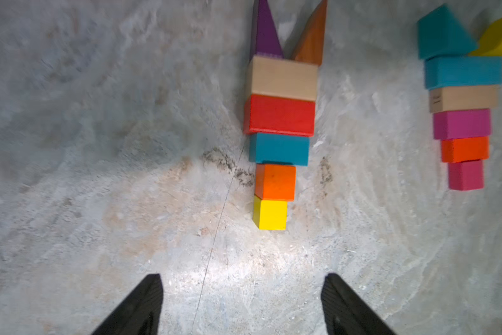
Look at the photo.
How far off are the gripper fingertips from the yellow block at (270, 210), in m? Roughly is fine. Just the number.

0.10

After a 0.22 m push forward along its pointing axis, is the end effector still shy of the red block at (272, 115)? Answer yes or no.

No

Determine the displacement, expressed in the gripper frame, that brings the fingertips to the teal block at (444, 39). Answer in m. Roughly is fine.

right 0.21 / up 0.09 / forward 0.18

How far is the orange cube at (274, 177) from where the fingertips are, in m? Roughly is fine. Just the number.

0.10

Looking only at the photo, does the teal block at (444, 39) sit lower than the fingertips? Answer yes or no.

No

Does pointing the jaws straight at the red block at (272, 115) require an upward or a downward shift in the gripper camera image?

up

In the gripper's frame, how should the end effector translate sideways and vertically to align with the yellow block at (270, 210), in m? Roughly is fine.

right 0.03 / down 0.03

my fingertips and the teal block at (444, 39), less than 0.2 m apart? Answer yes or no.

No

